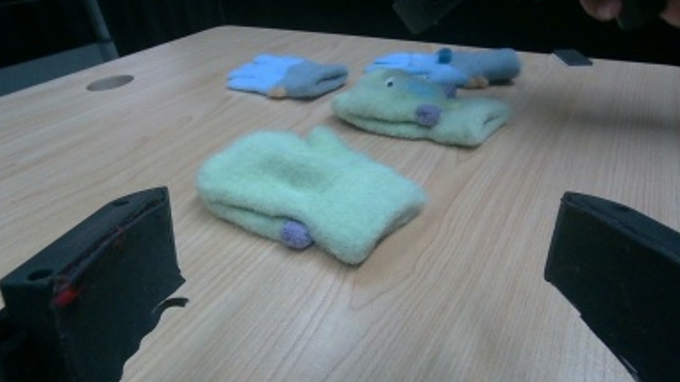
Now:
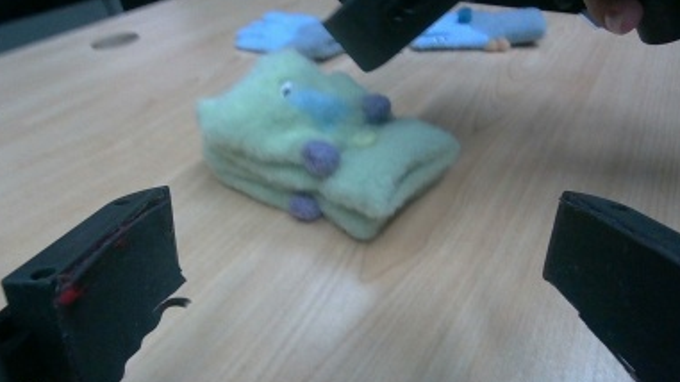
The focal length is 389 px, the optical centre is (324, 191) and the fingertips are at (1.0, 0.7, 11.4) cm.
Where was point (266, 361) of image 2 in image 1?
out of view
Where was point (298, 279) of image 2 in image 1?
[289, 308]
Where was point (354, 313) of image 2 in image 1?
[344, 341]
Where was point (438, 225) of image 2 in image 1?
[424, 253]
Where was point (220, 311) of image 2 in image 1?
[208, 344]
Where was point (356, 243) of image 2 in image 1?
[345, 271]
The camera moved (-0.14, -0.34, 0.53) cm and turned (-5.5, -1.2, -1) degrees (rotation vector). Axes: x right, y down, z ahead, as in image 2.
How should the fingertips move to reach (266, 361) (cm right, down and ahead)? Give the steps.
Same point in image 1: out of view, so can't triangulate
Estimated depth ≈ 13.4 cm
Right of the camera = (x - centre x) · depth / focal length = (266 - 324) · 13.4 / 389 = -2.0 cm
Down from the camera = (y - centre y) · depth / focal length = (361 - 191) · 13.4 / 389 = 5.9 cm
From the fingertips = (right, down, depth) - fingertips = (-2.0, 5.9, 13.4) - (1.0, 0.7, 11.4) = (-3.0, 5.2, 2.0) cm
Between the fingers? no
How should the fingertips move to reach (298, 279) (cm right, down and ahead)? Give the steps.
Same point in image 1: (289, 308)
Lens distortion: small
Without the rotation = (289, 308) rotated by (5.5, 1.2, 1) degrees = (296, 268)
Disparity in y = 268 - 279 = -11 px
Pixels from centre = 268 - 191 = 77 px
Depth = (focal length · move down - pixels from centre · move ahead) / disparity = (389 · (-0.34) - 77 · 0.53) / (-11) = (-132.26 - 40.81) / (-11) = -173.07 / (-11) = 15.7 cm
Right of the camera = (x - centre x) · depth / focal length = (298 - 324) · 15.7 / 389 = -1.0 cm
Down from the camera = (y - centre y) · depth / focal length = (279 - 191) · 15.7 / 389 = 3.6 cm
From the fingertips = (right, down, depth) - fingertips = (-1.0, 3.6, 15.7) - (1.0, 0.7, 11.4) = (-2.0, 2.9, 4.3) cm
Between the fingers? no
